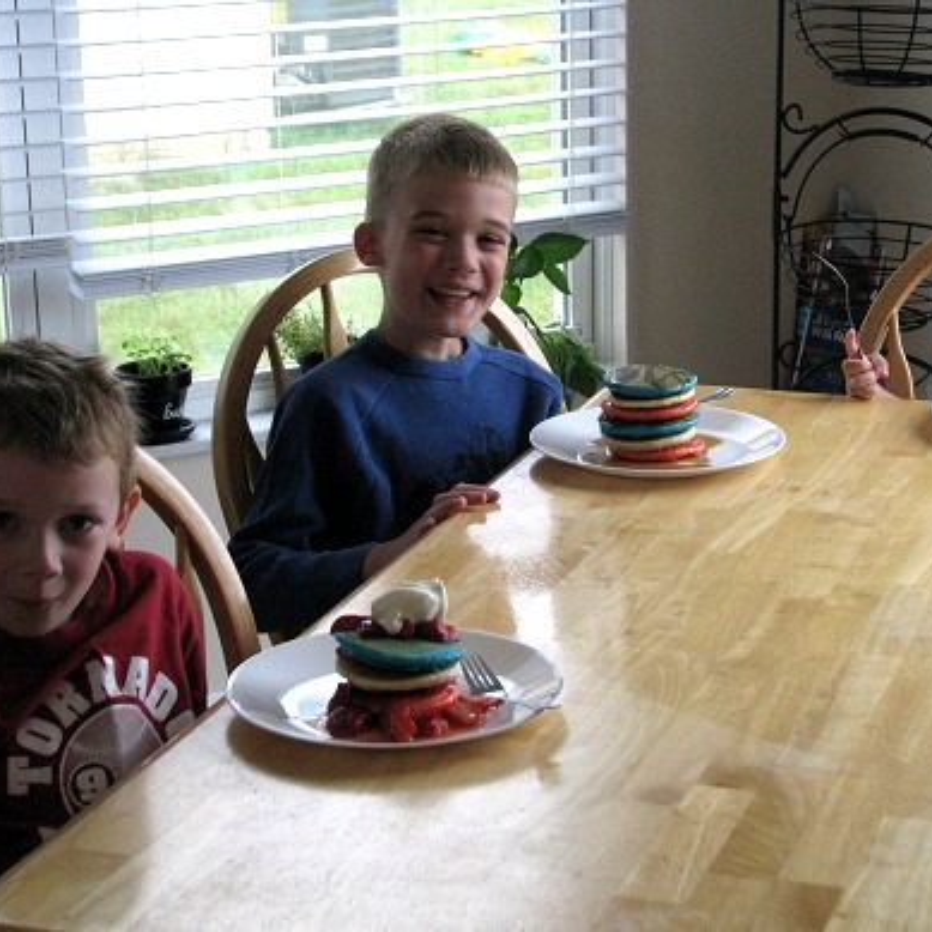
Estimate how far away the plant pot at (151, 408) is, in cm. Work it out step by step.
Edges: (140, 365), (141, 443)
True span ≈ 11.8 cm
Span in the image = √((141 - 140)² + (443 - 365)²) = 78 px
Focal length ≈ 2130 px
Depth = focal length · true span / span in the image = 2130 · 11.8 / 78 = 322.2 cm
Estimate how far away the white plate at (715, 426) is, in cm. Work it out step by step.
Edges: (530, 442), (786, 439)
True span ≈ 27.9 cm
Span in the image = √((786 - 530)² + (442 - 439)²) = 256 px
Depth = focal length · true span / span in the image = 2130 · 27.9 / 256 = 232.1 cm
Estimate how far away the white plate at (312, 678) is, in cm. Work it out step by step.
Edges: (224, 696), (556, 685)
True span ≈ 24.6 cm
Span in the image = √((556 - 224)² + (696 - 685)²) = 332 px
Depth = focal length · true span / span in the image = 2130 · 24.6 / 332 = 157.8 cm
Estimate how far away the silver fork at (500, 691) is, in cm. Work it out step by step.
Edges: (460, 665), (559, 693)
True span ≈ 7.6 cm
Span in the image = √((559 - 460)² + (693 - 665)²) = 103 px
Depth = focal length · true span / span in the image = 2130 · 7.6 / 103 = 157.2 cm
